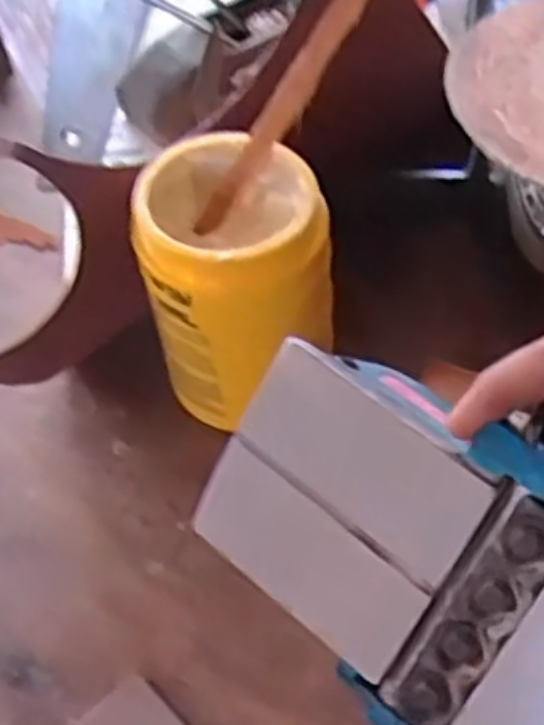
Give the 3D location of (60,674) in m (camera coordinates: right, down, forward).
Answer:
(-0.104, 0.154, 0.468)

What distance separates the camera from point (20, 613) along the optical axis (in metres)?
0.488

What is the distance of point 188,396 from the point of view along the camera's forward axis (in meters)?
0.522

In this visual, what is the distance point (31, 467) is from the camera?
536 mm

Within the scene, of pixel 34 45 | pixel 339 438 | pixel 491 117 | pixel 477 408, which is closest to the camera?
pixel 477 408

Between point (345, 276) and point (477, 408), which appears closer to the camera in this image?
point (477, 408)

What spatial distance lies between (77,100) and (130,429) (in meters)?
0.295

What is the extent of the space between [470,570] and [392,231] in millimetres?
286

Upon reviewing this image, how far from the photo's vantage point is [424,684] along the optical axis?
359mm

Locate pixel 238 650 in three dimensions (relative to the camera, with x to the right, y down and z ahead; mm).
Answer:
(-17, 144, 469)

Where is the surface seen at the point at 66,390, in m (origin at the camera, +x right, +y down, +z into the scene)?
(-0.121, 0.017, 0.569)

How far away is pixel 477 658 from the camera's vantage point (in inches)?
13.72

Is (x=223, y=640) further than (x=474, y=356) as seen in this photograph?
No

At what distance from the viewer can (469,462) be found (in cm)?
34.1

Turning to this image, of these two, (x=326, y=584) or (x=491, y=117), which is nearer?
(x=326, y=584)

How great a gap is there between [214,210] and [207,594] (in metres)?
0.196

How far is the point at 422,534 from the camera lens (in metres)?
0.352

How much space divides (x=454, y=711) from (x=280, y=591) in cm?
8.5

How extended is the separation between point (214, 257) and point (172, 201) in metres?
0.080

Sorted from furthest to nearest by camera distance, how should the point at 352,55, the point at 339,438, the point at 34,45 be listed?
the point at 34,45
the point at 352,55
the point at 339,438

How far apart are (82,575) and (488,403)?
10.36 inches

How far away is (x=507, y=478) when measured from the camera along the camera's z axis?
13.17 inches

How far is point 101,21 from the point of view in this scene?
30.43 inches
